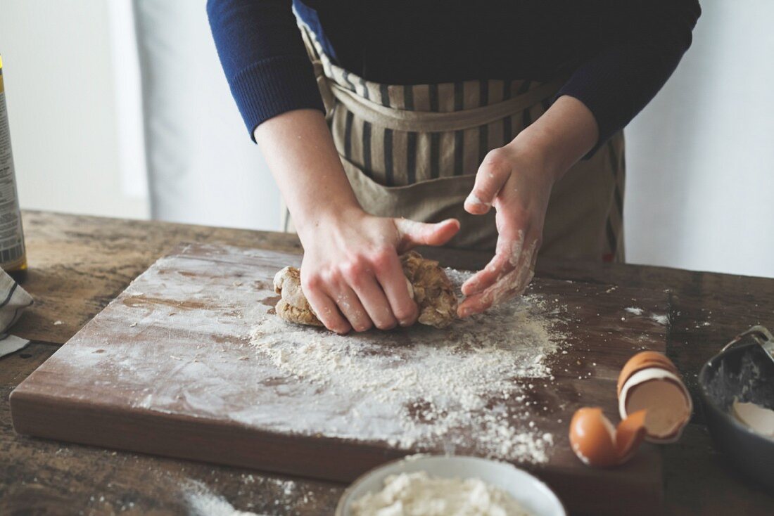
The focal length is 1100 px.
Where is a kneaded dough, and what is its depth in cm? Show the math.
Location: (416, 280)
Opposite edges: (274, 291), (454, 291)
Size in the image = 454 - 274 = 180 px
Physical size ≈ 17.1 cm
Depth = focal length · physical size / size in the image = 1100 · 17.1 / 180 = 104.5 cm
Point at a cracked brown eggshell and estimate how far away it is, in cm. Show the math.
Location: (655, 396)
Opposite edges: (635, 355), (676, 439)
Size in the image = √((676 - 635)² + (439 - 355)²) = 93 px
Physical size ≈ 7.5 cm
Depth = focal length · physical size / size in the image = 1100 · 7.5 / 93 = 88.7 cm
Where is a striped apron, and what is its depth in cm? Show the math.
Location: (450, 150)
Opposite edges: (325, 106), (622, 220)
Size in the image = √((622 - 325)² + (220 - 106)²) = 318 px
Physical size ≈ 36.3 cm
Depth = focal length · physical size / size in the image = 1100 · 36.3 / 318 = 125.6 cm
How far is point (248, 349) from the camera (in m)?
1.004
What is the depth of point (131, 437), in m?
0.909
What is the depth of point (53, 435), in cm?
92.6
